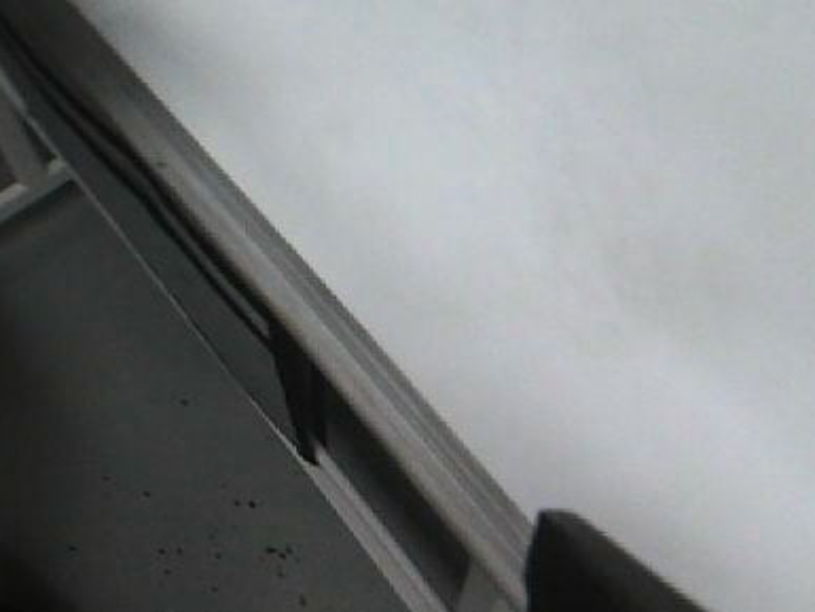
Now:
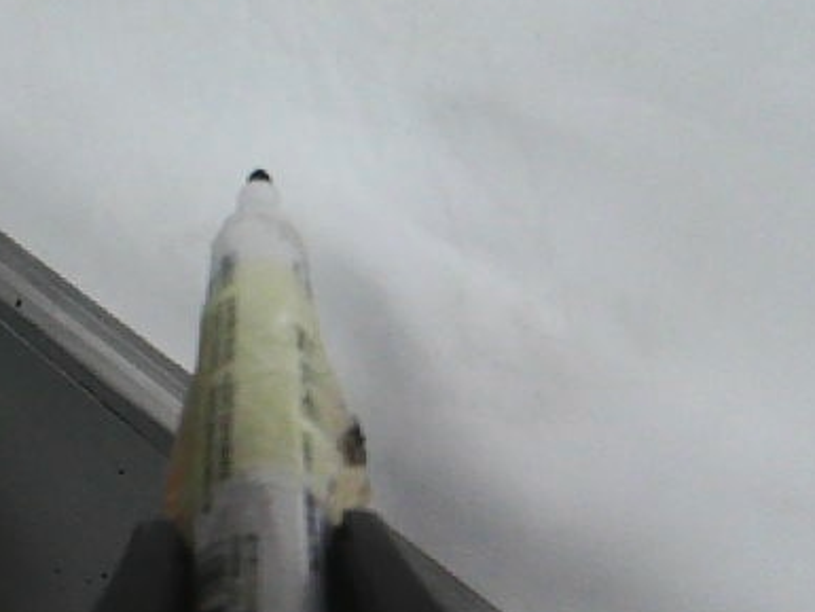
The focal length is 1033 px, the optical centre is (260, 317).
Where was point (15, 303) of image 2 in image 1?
[157, 165]
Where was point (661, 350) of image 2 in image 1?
[735, 299]
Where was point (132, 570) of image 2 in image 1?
on the gripper
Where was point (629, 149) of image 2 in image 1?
[751, 109]
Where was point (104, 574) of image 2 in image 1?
[147, 491]
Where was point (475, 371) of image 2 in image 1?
[559, 293]
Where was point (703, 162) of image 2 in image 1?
out of view
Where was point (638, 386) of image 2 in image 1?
[706, 329]
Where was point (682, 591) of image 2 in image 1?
[701, 525]
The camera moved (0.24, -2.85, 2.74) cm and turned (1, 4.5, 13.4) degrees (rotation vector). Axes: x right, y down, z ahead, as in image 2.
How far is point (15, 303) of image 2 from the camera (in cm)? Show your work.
Match in image 1: (157, 165)
Lens distortion: small
Corrected for the turn = (157, 165) rotated by (-1, -4.5, -13.4) degrees = (44, 219)
Disparity in y = 219 - 303 = -84 px
Pixels from centre = 219 - 317 = -98 px
Depth = (focal length * move down - pixels from centre * move ahead) / disparity = (1033 * (-2.85) - (-98) * 2.74) / (-84) = (-2944.05 - (-268.52)) / (-84) = -2675.53 / (-84) = 31.9 cm
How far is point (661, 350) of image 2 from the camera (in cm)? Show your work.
Match in image 1: (735, 299)
Lens distortion: small
Corrected for the turn = (735, 299) rotated by (-1, -4.5, -13.4) degrees = (626, 220)
Disparity in y = 220 - 350 = -130 px
Pixels from centre = 220 - 317 = -97 px
Depth = (focal length * move down - pixels from centre * move ahead) / disparity = (1033 * (-2.85) - (-97) * 2.74) / (-130) = (-2944.05 - (-265.78)) / (-130) = -2678.27 / (-130) = 20.6 cm
